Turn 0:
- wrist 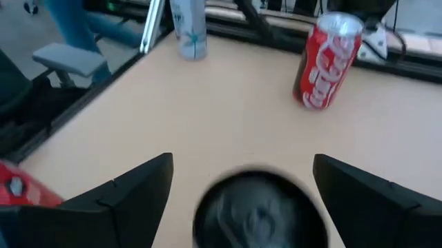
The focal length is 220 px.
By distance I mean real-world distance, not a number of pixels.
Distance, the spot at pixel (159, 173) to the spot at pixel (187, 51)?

14.6 inches

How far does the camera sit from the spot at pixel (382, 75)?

16.1 inches

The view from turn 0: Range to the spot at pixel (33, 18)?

86.5 inches

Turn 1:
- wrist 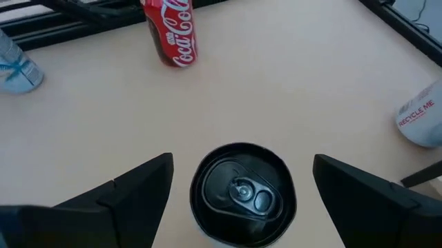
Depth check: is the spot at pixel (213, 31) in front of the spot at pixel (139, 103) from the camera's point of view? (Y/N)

N

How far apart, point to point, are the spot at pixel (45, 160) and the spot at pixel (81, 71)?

6.2 inches

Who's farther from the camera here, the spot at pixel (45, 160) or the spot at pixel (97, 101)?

The spot at pixel (97, 101)

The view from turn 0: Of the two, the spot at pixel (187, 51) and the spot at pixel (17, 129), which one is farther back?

The spot at pixel (187, 51)

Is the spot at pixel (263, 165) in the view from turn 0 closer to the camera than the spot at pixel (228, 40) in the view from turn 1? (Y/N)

Y

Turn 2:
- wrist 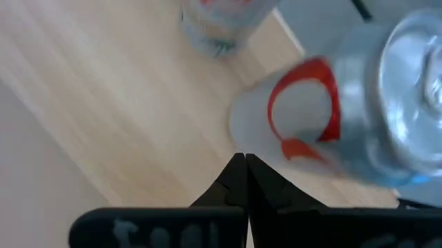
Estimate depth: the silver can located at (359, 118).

3.1 inches

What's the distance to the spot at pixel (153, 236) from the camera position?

1.3 inches

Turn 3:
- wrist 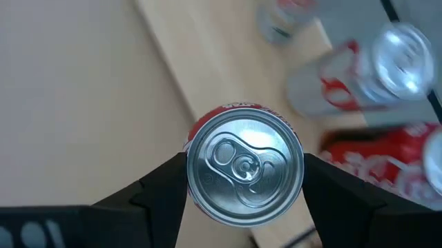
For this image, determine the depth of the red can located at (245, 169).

4.0 inches

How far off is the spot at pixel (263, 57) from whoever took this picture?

10.4 inches

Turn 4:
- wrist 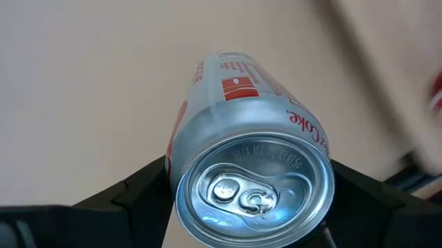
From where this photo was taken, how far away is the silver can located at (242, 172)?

2.9 inches

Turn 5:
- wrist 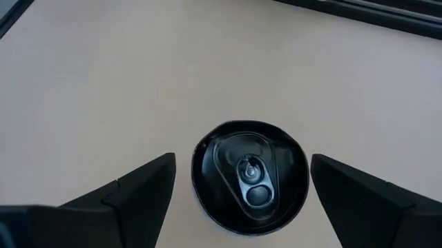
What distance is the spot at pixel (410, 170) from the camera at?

10.5 inches

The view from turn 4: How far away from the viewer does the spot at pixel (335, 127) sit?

9.6 inches

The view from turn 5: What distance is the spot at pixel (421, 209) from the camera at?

2.3 inches

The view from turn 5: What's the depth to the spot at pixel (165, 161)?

3.6 inches

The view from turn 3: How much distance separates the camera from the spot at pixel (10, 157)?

8.9 inches

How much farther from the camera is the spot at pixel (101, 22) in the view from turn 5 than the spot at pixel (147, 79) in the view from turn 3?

2.9 inches

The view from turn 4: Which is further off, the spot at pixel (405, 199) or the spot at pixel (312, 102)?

The spot at pixel (312, 102)

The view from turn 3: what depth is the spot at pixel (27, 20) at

9.9 inches

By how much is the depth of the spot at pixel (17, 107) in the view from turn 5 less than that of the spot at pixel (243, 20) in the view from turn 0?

9.1 inches

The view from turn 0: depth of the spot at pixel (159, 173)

3.5 inches

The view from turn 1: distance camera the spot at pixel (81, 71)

14.4 inches

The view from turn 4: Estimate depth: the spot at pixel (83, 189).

10.4 inches

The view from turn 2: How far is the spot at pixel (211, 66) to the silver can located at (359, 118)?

4.8 inches

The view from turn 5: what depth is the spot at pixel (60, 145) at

10.2 inches

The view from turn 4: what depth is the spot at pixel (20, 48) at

8.5 inches

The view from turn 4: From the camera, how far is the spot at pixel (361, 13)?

8.3 inches

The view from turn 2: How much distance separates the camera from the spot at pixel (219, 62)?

7.1 inches

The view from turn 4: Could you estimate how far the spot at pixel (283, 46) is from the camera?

9.1 inches

